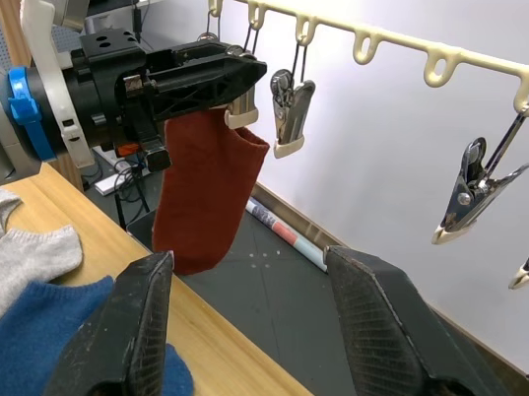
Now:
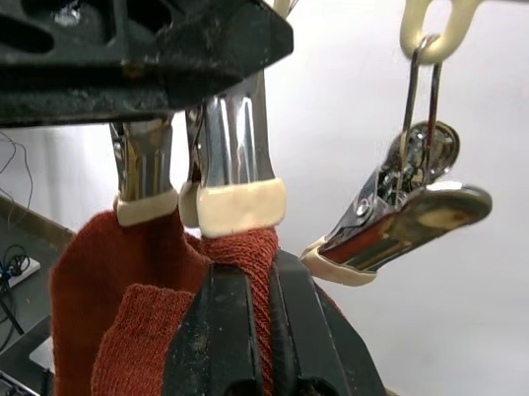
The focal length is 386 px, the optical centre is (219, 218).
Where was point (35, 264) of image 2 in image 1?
hidden
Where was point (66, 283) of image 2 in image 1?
[175, 121]
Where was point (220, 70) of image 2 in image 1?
moved
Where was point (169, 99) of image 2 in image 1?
moved
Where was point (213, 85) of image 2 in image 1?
moved
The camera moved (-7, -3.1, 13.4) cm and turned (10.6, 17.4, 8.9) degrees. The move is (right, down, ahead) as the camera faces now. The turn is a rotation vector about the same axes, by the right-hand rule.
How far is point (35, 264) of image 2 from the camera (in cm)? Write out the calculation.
Match in image 1: hidden, so can't triangulate
Depth by eye ≈ 113.2 cm
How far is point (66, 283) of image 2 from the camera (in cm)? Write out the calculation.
Match in image 1: (175, 121)
Lens distortion: small
With the camera's turn undone = (175, 121) rotated by (-10.6, -17.4, -8.9) degrees = (41, 207)
Shift in y = 207 − 283 = -76 px
Pixels from centre = 207 − 218 = -11 px
Depth = (focal length × move down − pixels from centre × move ahead) ÷ shift = (386 × (-3.1) − (-11) × 13.4) ÷ (-76) = (-1196.6 − (-147.4)) ÷ (-76) = -1049.2 ÷ (-76) = 13.8 cm
